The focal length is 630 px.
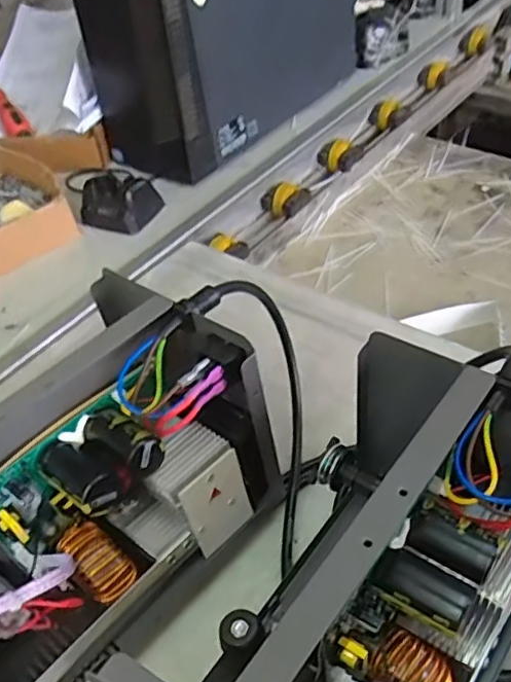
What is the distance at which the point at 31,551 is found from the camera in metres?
0.400

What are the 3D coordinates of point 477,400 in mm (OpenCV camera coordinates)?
(126, 35, 348)

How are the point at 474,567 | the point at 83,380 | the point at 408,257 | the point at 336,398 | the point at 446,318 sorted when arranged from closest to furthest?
the point at 474,567
the point at 83,380
the point at 336,398
the point at 446,318
the point at 408,257

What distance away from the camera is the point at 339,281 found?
0.873 meters

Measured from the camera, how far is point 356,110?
1.164m

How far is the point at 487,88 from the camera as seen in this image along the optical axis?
1.342 m

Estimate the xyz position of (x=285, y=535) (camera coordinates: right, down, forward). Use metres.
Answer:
(0.024, 0.156, 0.479)

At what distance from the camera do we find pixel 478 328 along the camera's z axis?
0.772 metres

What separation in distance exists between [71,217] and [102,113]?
0.196 meters

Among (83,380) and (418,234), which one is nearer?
(83,380)

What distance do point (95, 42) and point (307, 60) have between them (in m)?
0.356

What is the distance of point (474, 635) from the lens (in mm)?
357

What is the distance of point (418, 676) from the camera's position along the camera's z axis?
0.330 meters

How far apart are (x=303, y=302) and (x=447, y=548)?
42.7 cm

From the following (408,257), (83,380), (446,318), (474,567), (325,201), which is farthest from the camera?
(325,201)

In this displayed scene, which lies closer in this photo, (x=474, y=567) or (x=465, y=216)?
(x=474, y=567)

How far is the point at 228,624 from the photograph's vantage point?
0.316 m

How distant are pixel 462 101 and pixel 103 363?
1.192 m

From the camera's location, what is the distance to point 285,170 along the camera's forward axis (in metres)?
1.006

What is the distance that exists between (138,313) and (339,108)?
853 millimetres

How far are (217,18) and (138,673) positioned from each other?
101.4 centimetres

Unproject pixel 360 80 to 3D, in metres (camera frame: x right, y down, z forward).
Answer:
(0.180, -0.424, 1.130)

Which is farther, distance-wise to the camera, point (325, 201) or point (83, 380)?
point (325, 201)
